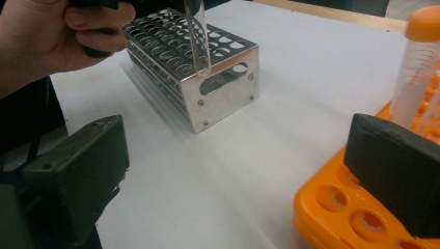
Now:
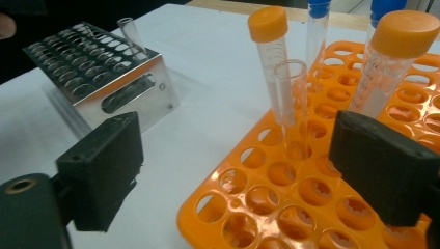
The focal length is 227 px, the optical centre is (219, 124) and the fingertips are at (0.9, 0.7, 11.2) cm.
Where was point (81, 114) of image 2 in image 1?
[182, 92]
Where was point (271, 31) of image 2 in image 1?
[434, 32]
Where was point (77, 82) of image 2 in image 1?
[178, 61]
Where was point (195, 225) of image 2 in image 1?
[318, 211]
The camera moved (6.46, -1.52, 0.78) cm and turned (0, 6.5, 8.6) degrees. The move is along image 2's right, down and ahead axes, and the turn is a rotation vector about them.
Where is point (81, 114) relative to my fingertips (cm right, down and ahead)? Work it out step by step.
In image 1: (182, 92)
Lens distortion: small
With the camera's turn undone = (182, 92) rotated by (0, -6.5, -8.6) degrees = (150, 99)
Parallax in x = 150 - 81 = 69 px
Pixels from centre = 150 - 219 = -69 px
Depth = (focal length × move right - pixels from centre × move ahead) / parallax = (227 × 6.46 - (-69) × 0.78) / 69 = (1466.42 - (-53.82)) / 69 = 1520.24 / 69 = 22.0 cm
Right of the camera ≈ -13.6 cm
Down from the camera ≈ -1.0 cm
From the fingertips = (right, down, depth) - fingertips = (-13.6, -1.0, 22.0) - (0.9, 0.7, 11.2) = (-14.5, -1.7, 10.8) cm
Between the fingers? no
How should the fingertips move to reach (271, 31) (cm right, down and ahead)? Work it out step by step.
In image 1: (434, 32)
Lens distortion: small
With the camera's turn undone = (434, 32) rotated by (0, -6.5, -8.6) degrees = (376, 14)
Parallax in x = 376 - 271 = 105 px
Pixels from centre = 376 - 219 = 157 px
Depth = (focal length × move right - pixels from centre × move ahead) / parallax = (227 × 6.46 - 157 × 0.78) / 105 = (1466.42 - 122.46) / 105 = 1343.96 / 105 = 12.8 cm
Right of the camera = (x - centre x) × depth / focal length = (271 - 219) × 12.8 / 227 = 2.9 cm
Down from the camera = (y - centre y) × depth / focal length = (31 - 124) × 12.8 / 227 = -5.2 cm
From the fingertips = (right, down, depth) - fingertips = (2.9, -5.2, 12.8) - (0.9, 0.7, 11.2) = (2.0, -5.9, 1.6) cm
Between the fingers? no
